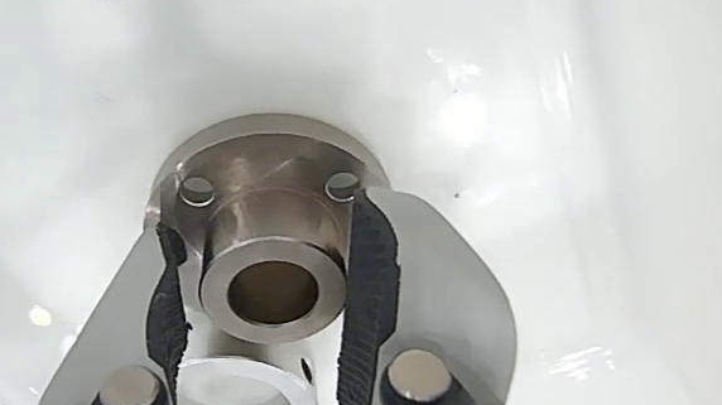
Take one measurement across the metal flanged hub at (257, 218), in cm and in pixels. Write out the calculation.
Real size: about 4.6 cm
Opposite edges: (219, 325), (295, 117)
Size in the image = sqrt((295 - 219)^2 + (325 - 117)^2) = 221 px
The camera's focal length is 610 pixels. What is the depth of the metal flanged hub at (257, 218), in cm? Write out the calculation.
Depth = focal length * real size / size in the image = 610 * 4.6 / 221 = 12.7 cm
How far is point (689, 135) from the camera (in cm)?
13.0
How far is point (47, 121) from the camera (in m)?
0.123
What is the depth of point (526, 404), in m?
0.196
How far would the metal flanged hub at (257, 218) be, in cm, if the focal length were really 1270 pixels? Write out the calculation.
Depth = focal length * real size / size in the image = 1270 * 4.6 / 221 = 26.4 cm
